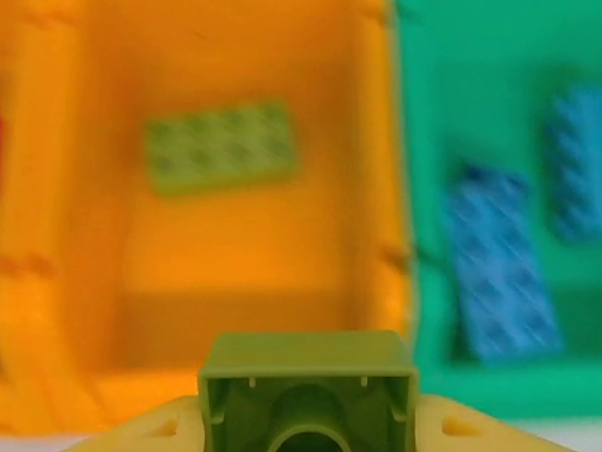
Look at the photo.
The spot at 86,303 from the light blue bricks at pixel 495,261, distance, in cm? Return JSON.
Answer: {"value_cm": 15.0}
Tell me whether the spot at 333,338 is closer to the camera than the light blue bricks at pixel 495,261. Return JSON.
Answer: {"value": true}
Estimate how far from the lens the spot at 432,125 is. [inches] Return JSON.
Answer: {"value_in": 7.8}
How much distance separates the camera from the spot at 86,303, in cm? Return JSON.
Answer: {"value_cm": 21.1}
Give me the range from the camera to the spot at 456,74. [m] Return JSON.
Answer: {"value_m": 0.284}
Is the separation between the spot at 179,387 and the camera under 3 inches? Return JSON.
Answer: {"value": false}
